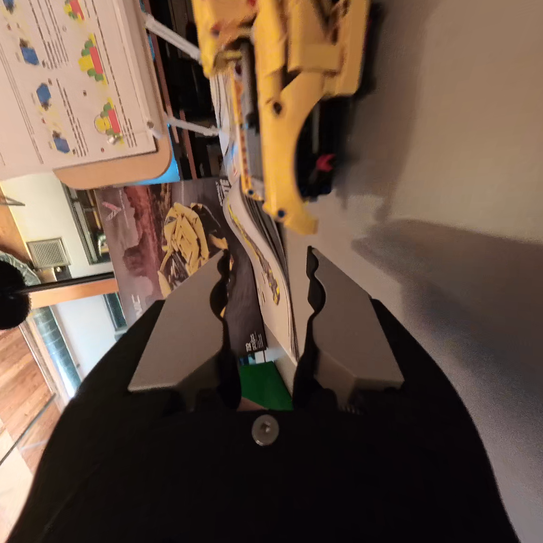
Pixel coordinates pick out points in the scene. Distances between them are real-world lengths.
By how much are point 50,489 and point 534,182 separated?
13.6cm

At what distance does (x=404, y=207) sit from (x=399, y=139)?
30 millimetres

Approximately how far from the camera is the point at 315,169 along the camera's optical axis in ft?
0.411

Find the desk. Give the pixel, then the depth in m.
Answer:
(440,147), 0.086 m

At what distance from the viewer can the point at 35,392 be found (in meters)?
3.238

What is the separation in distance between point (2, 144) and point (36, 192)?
12.343 ft

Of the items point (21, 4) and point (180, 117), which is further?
point (180, 117)

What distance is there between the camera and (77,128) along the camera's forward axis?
0.401 m

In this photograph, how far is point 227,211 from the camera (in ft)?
1.282

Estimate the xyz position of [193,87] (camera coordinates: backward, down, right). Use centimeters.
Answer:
(-182.3, -147.2, -62.4)

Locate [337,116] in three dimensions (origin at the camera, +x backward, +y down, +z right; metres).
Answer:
(-0.137, -0.093, 0.040)

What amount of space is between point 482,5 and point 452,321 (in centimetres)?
10.3

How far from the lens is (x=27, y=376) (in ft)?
10.427

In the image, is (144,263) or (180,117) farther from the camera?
(180,117)

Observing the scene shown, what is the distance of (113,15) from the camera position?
345 millimetres

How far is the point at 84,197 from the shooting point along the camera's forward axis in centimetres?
323.4

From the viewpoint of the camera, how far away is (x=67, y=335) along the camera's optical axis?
3361 mm

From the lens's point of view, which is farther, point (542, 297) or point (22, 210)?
point (22, 210)
